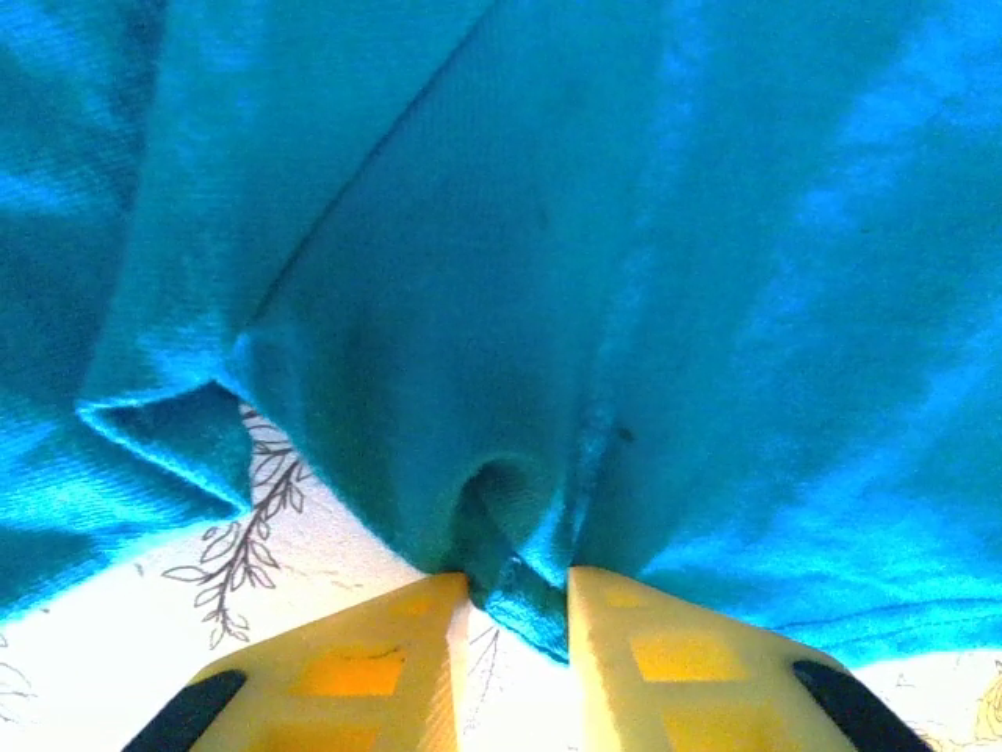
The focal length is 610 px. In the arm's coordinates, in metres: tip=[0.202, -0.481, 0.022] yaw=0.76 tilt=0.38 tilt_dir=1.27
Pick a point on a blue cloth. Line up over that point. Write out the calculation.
Blue cloth: pixel (617, 285)
Where the gripper would land: (518, 600)
Error right in the picture: about 0.015 m
Error up in the picture: about 0.048 m
Picture right, in the arm's axes = (cos(yaw), sin(yaw)) = (cos(0.76), sin(0.76)) = (0.725, 0.689)
Picture up, in the arm's axes = (-sin(yaw), cos(yaw)) = (-0.689, 0.725)
Move = error right * picture right + error up * picture up = 0.015 * (0.725, 0.689) + 0.048 * (-0.689, 0.725) = (-0.022, 0.045) m
Goal = tip + move = (0.202, -0.481) + (-0.022, 0.045) = (0.180, -0.436) m
Distance to move = sqrt((-0.022)^2 + 0.045^2) = 0.050 m
Lined up to begin with (within 0.02 m)? 0.050 >= 0.02, so no
